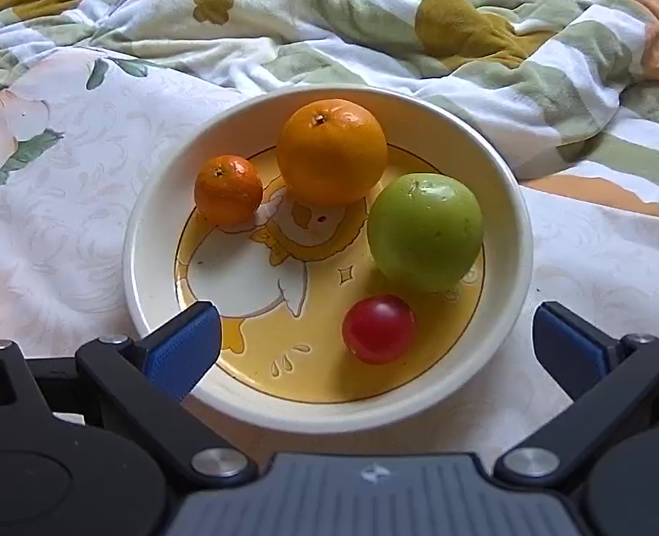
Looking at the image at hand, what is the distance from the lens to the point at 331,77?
0.61m

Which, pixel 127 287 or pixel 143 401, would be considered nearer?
pixel 143 401

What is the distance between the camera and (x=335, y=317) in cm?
25.2

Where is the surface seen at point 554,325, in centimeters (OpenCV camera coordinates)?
(5.3, 1.5, 11.9)

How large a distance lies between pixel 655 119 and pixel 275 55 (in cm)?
50.0

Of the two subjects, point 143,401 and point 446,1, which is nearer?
point 143,401

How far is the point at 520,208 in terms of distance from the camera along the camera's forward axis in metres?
0.24

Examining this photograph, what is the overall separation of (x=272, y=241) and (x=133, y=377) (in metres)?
0.20

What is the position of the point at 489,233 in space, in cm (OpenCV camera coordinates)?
(7.9, -1.6, 25.3)

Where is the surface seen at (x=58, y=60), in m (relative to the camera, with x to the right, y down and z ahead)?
(-0.237, -0.167, 0.387)

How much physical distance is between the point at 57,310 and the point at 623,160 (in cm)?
55.3

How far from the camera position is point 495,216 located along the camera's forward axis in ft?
0.82

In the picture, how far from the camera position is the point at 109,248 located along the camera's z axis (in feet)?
0.94

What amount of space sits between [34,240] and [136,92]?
13.5 centimetres

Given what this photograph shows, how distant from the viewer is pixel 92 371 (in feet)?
0.27

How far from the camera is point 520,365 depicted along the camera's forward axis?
0.24m

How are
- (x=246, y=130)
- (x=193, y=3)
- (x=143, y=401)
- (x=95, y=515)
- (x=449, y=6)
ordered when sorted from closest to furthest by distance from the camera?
(x=95, y=515) < (x=143, y=401) < (x=246, y=130) < (x=449, y=6) < (x=193, y=3)

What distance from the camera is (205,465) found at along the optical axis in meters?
0.06

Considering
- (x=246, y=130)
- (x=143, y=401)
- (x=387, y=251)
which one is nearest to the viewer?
(x=143, y=401)

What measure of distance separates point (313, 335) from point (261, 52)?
507 mm

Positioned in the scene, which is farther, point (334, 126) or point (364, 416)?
point (334, 126)

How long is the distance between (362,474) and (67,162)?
333 mm

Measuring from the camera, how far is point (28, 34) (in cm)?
72.7
